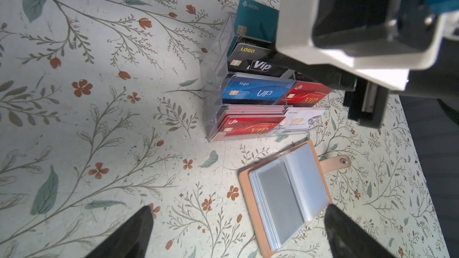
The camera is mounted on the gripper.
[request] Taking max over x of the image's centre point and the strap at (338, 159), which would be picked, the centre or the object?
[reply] the object
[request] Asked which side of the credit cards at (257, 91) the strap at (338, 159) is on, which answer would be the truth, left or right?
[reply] right
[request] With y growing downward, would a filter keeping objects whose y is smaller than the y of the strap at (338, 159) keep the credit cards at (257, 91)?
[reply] yes
